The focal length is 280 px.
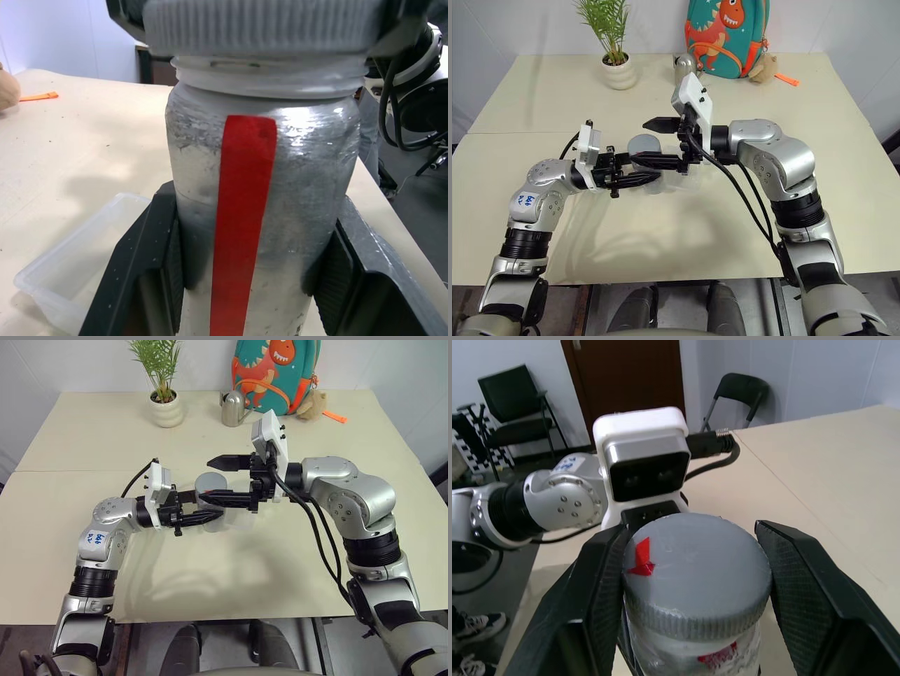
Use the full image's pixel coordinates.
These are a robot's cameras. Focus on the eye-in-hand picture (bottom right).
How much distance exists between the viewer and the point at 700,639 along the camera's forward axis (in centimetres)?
6.8

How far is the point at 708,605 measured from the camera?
69mm

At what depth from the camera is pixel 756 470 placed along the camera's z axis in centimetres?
48.7

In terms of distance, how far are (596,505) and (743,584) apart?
17.6 cm

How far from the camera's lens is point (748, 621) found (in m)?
0.07

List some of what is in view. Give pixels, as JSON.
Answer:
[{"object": "dark brown wooden door", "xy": [624, 375]}, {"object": "black-and-white checkered calibration board", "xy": [466, 449]}]

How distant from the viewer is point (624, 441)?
12.8 centimetres

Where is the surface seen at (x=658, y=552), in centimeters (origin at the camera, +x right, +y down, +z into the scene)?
(-0.4, 1.3, 8.2)

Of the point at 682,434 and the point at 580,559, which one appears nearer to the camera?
the point at 580,559

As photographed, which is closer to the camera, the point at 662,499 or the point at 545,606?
the point at 545,606

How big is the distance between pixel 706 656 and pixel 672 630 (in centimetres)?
1.3

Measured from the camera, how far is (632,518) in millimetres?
162

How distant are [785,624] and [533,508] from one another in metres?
0.21

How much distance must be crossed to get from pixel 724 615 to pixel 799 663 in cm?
2.5

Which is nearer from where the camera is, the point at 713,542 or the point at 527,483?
the point at 713,542

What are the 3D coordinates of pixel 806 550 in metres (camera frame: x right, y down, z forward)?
(0.035, 0.011, 0.072)

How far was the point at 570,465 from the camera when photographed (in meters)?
0.23

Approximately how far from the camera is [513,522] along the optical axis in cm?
23.6
